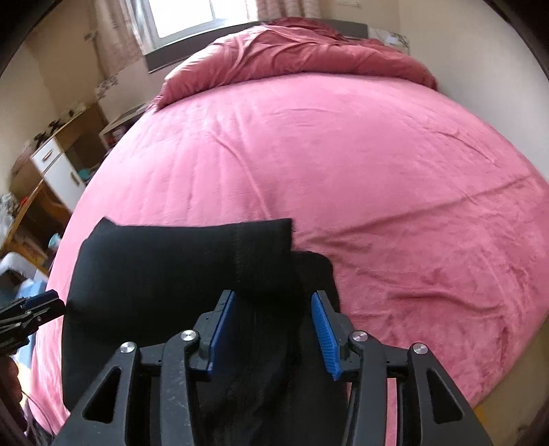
Is it the spot at pixel (142, 270) or the spot at pixel (245, 127) that's farther from the camera? The spot at pixel (245, 127)
What's nearer the camera in this picture, the spot at pixel (274, 195) or the spot at pixel (203, 90)? The spot at pixel (274, 195)
Find the depth of the spot at pixel (131, 376). Give it in cm. About 5 cm
Ranking the spot at pixel (115, 221) and the spot at pixel (183, 156) by distance from the camera, which comes out farther? The spot at pixel (183, 156)
Say how far the spot at pixel (131, 376) is from the spot at pixel (274, 195). Give it in cm. About 28 cm
